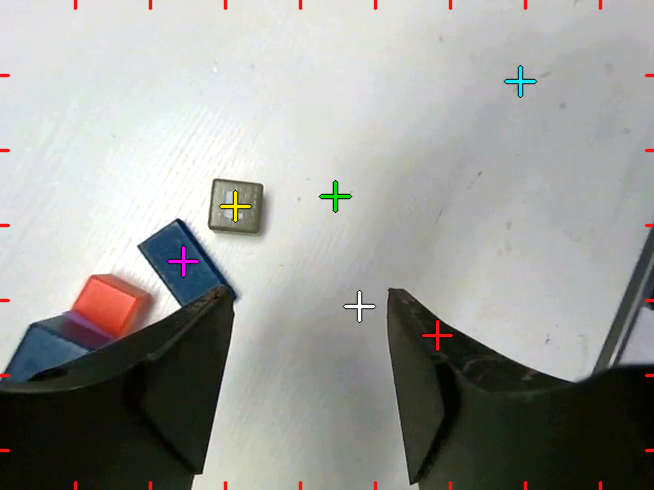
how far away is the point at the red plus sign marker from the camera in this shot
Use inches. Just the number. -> 3.9
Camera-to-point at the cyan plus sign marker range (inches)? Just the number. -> 12.3
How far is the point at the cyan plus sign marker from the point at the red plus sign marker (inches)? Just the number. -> 11.0
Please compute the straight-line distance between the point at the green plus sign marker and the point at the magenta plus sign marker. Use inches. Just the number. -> 4.1
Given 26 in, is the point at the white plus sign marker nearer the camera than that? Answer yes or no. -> Yes.
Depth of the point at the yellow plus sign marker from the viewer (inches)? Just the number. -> 9.7
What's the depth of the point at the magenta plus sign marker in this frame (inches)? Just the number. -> 10.0
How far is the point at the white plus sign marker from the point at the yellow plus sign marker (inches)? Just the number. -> 4.1
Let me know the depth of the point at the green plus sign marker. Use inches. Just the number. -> 11.3
